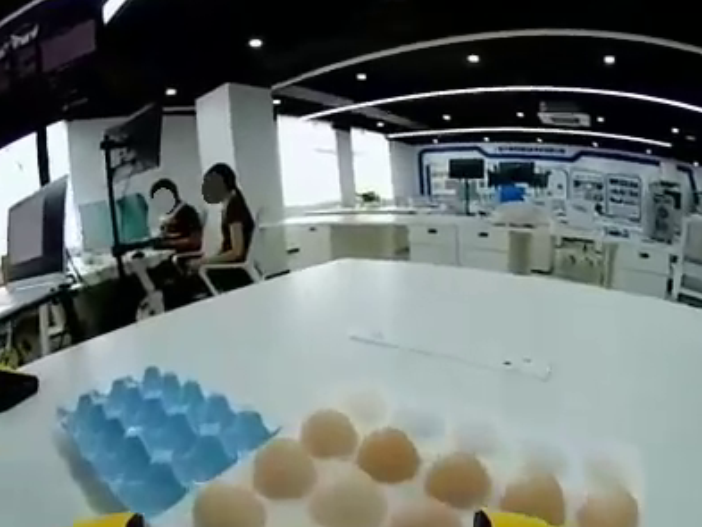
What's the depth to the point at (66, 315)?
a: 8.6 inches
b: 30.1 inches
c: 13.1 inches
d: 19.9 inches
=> b: 30.1 inches
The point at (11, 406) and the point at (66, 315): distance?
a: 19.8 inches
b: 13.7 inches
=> a: 19.8 inches
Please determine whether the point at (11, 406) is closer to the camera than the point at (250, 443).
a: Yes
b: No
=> b: No
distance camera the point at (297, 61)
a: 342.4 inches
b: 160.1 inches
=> b: 160.1 inches
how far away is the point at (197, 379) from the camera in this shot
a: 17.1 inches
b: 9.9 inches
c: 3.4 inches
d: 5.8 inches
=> a: 17.1 inches
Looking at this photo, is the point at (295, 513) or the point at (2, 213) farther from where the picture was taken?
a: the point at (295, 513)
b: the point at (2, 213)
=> b: the point at (2, 213)
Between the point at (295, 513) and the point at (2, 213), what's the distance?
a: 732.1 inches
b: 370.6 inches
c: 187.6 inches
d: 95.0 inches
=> c: 187.6 inches
